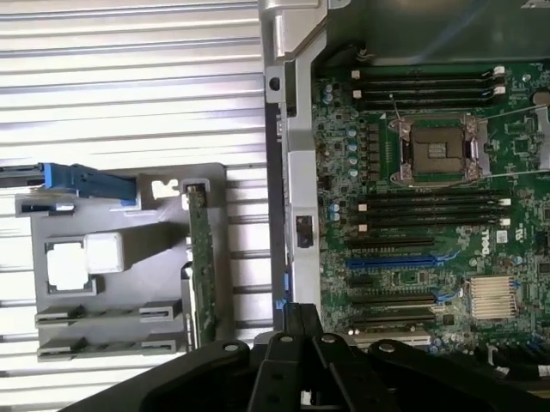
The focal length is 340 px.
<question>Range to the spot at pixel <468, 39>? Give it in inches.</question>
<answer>12.1 inches</answer>
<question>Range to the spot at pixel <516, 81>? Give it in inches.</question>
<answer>14.0 inches</answer>
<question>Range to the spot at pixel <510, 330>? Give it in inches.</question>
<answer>14.2 inches</answer>
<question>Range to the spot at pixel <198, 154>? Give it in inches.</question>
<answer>15.0 inches</answer>
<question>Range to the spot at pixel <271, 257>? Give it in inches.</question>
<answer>14.3 inches</answer>
